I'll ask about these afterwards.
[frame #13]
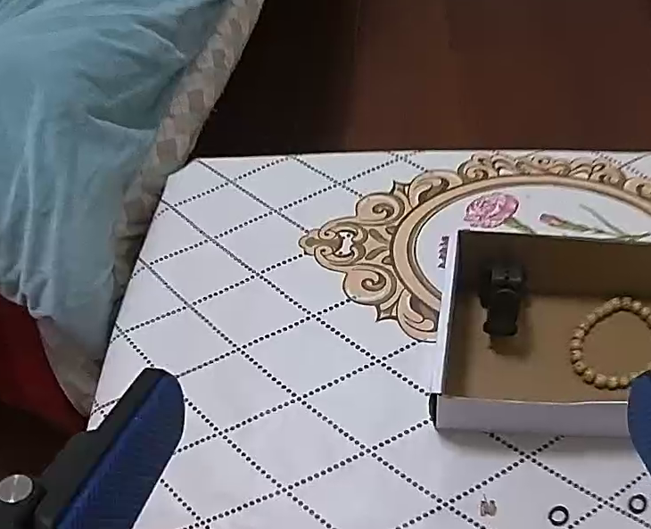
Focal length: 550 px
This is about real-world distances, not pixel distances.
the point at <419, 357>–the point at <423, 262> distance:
3.2 inches.
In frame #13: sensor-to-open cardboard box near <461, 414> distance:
12.4 inches.
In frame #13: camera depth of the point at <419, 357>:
15.2 inches.
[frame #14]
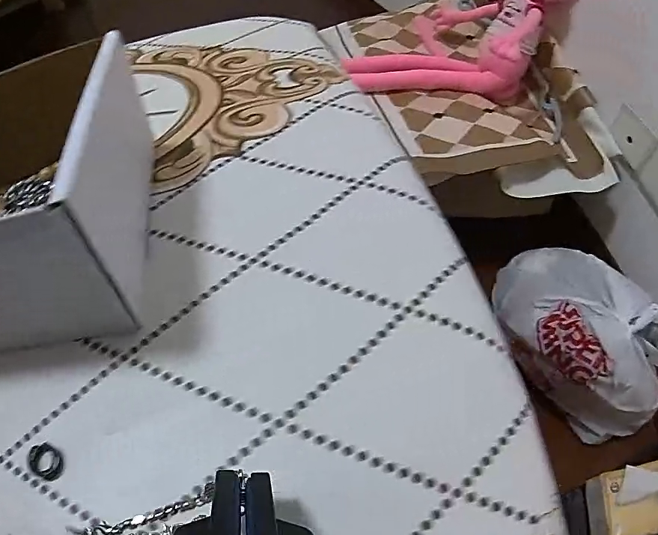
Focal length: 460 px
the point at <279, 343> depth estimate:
6.3 inches.
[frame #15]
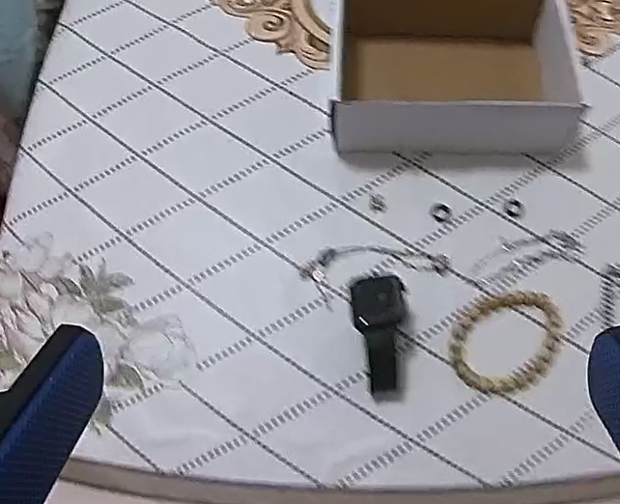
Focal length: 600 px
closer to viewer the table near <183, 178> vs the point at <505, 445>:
The point at <505, 445>.
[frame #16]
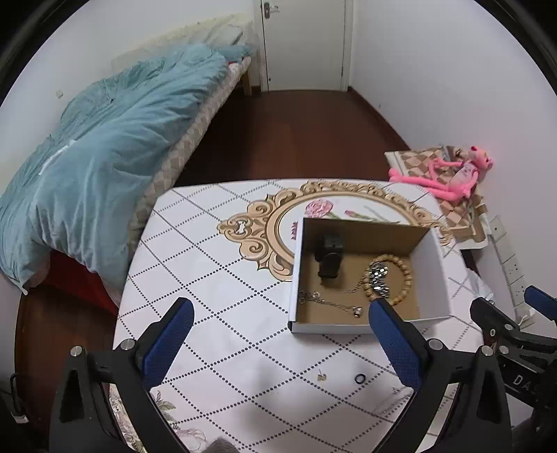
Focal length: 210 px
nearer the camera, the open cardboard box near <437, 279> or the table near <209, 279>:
The open cardboard box.
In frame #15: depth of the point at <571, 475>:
13.9 inches.
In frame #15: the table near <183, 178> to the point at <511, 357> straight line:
10.7 inches.
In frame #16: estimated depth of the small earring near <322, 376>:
7.9 inches.
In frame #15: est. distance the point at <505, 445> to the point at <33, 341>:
13.2 inches.
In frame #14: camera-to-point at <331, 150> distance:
8.8 inches.
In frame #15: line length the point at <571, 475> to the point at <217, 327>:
10.3 inches.
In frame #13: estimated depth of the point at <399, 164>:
19.5 inches.
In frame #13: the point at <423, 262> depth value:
16.9 inches.
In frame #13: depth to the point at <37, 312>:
15.9 inches.
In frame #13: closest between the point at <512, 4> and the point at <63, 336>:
The point at <63, 336>.
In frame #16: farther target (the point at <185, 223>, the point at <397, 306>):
The point at <185, 223>.
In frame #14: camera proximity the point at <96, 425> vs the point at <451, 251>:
The point at <96, 425>.
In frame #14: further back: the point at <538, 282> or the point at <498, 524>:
The point at <538, 282>.
